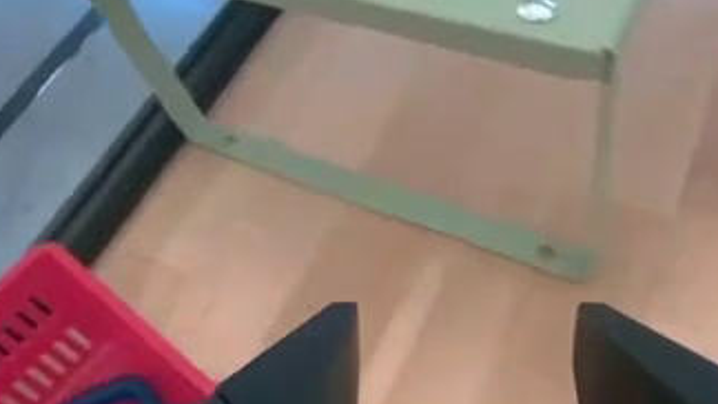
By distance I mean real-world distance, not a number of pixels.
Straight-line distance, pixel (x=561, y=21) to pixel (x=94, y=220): 245 millimeters.
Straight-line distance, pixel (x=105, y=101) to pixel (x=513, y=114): 1426 millimeters.
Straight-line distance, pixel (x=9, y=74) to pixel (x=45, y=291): 1644 millimeters.
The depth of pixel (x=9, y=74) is 1734 millimeters.
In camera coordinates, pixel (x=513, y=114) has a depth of 342 millimeters.
